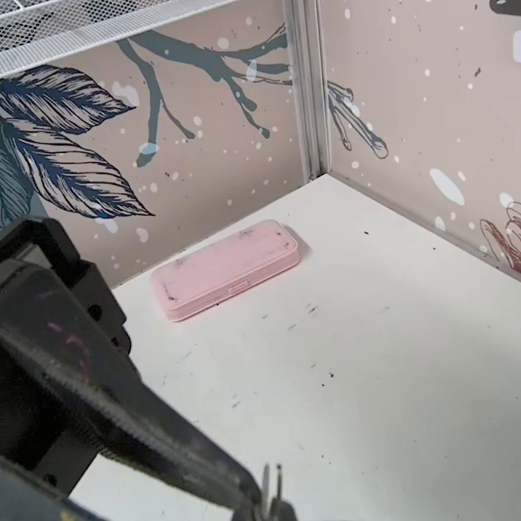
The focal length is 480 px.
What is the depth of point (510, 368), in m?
0.501
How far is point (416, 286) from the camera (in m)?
0.610
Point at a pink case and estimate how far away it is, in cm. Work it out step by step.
Location: (226, 267)
Endpoints: (158, 299), (293, 237)
Apparent span = sqrt((293 - 158)**2 + (299 - 237)**2) = 149 px
Physical span ~ 20.3 cm
Depth = focal length * physical span / apparent span = 480 * 20.3 / 149 = 65.4 cm
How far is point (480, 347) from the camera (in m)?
0.525
